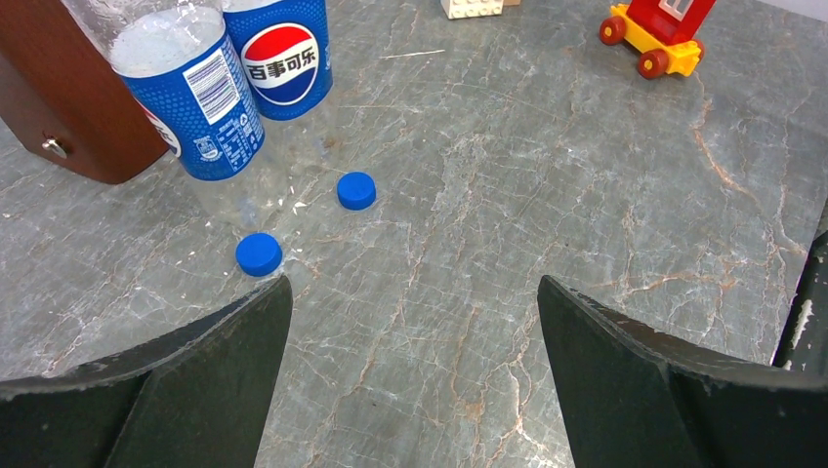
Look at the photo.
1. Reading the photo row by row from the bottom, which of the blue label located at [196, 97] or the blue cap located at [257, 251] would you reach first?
The blue cap.
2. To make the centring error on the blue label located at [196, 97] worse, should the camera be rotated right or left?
Right.
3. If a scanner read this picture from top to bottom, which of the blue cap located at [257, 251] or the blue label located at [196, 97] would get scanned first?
The blue label.
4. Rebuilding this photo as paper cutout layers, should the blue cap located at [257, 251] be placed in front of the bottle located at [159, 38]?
No.
